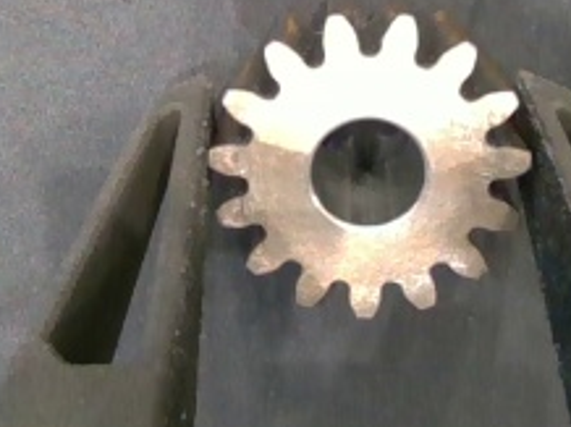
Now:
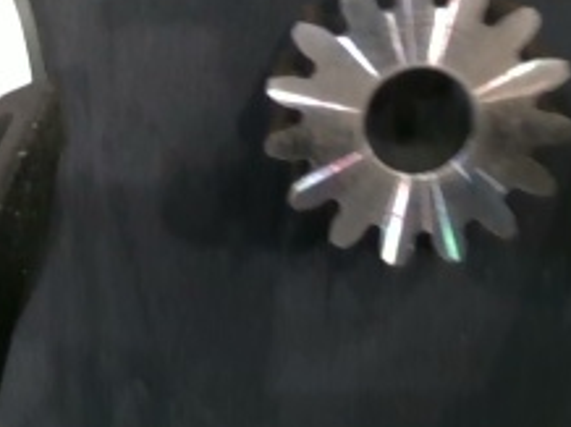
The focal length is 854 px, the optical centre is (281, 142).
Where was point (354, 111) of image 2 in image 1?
moved
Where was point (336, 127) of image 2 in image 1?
moved
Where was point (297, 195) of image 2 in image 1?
moved
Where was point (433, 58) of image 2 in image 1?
moved
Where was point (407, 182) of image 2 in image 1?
moved
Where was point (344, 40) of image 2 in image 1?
moved
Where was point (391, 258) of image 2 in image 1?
moved
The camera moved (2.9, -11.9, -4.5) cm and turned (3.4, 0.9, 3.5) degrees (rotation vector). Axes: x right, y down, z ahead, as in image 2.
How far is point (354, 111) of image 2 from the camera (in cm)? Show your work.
Match in image 1: it moved, so can't triangulate
Estimated depth ≈ 12.3 cm
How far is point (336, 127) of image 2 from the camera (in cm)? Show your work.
Match in image 1: it moved, so can't triangulate
Estimated depth ≈ 12.4 cm
